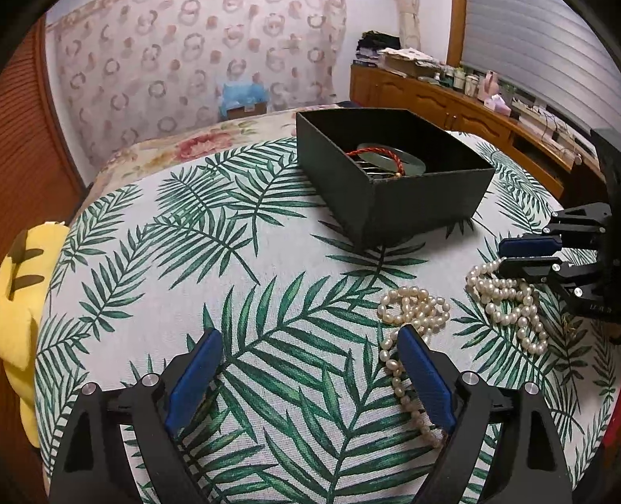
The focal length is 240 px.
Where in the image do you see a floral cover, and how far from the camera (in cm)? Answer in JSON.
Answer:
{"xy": [192, 144], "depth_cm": 95.7}

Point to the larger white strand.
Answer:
(504, 303)

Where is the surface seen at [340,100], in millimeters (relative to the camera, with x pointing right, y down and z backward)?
(278, -1424, -1964)

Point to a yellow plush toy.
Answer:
[17,303]

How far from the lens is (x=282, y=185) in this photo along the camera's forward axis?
0.21 metres

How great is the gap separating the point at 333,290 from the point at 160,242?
14.0 centimetres

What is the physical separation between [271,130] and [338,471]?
3.840 feet

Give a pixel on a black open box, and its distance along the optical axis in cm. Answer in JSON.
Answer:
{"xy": [390, 191], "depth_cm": 12.5}

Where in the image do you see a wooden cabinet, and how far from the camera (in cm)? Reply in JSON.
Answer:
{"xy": [449, 105], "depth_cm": 109.2}

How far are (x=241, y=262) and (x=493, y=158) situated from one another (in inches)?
16.12

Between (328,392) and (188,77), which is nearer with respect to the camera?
(328,392)

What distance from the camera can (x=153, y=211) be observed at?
0.20 m

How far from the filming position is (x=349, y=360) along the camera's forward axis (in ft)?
0.38

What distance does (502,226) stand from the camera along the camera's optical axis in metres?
0.19

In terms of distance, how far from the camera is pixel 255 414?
96 millimetres

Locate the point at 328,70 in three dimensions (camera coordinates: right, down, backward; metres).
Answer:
(0.149, -1.560, -1.666)

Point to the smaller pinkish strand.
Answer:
(414,321)

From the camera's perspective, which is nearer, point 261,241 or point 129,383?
point 129,383

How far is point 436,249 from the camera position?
16.5 centimetres

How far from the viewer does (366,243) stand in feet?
0.51

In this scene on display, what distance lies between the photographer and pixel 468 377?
0.214ft

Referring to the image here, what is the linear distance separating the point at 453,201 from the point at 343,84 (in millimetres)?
2250
